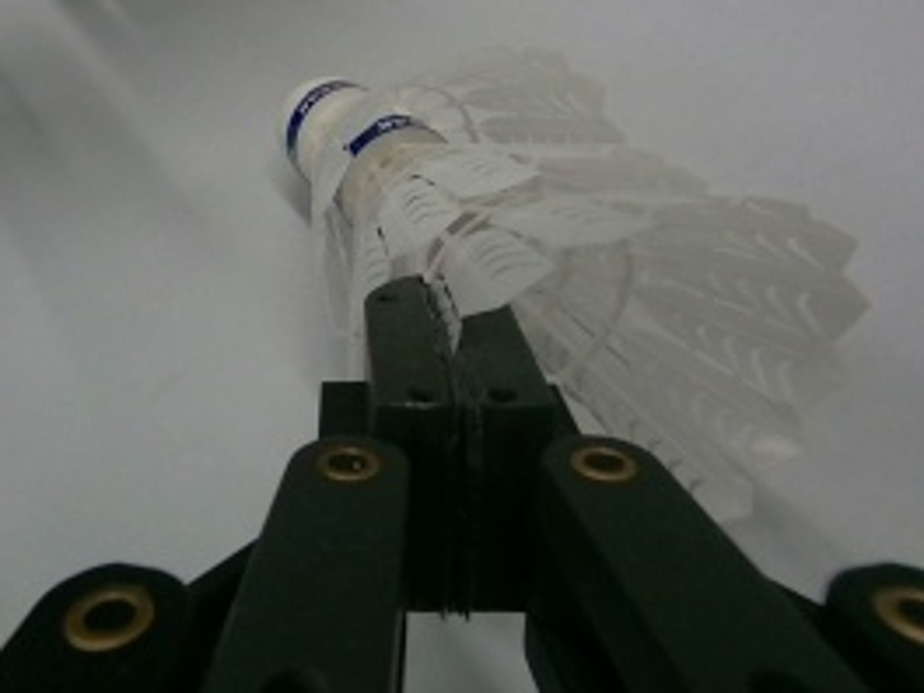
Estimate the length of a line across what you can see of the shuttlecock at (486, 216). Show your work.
Real span ≈ 12.3 cm
Edge pixels: (285, 123), (837, 380)
Span in the image = sqrt((837 - 285)^2 + (380 - 123)^2) = 609 px
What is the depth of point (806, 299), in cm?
11.3
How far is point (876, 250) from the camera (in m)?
0.147
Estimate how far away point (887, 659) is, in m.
0.052
